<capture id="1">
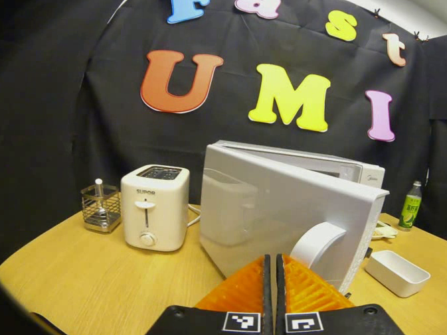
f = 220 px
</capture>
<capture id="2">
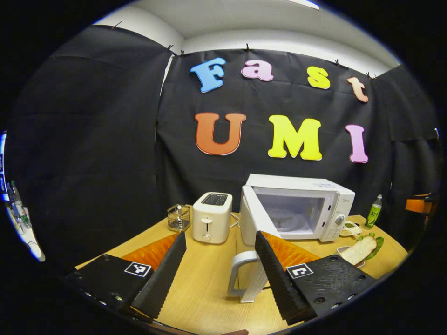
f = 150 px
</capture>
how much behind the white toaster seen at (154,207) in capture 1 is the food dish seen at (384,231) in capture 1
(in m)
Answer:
0.13
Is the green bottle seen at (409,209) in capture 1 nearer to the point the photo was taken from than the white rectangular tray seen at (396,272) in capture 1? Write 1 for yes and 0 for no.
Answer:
0
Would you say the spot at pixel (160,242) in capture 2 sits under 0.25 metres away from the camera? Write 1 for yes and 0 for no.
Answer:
1
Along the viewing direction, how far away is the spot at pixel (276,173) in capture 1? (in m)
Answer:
0.19
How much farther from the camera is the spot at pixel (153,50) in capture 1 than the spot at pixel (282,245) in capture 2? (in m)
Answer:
0.58
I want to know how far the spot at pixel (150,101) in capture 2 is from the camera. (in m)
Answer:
0.72
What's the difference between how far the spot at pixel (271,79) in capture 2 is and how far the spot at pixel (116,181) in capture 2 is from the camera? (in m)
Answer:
0.16
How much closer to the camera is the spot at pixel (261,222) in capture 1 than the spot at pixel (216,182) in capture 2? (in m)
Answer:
0.62
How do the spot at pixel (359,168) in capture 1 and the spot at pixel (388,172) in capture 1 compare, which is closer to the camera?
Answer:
spot at pixel (359,168) in capture 1
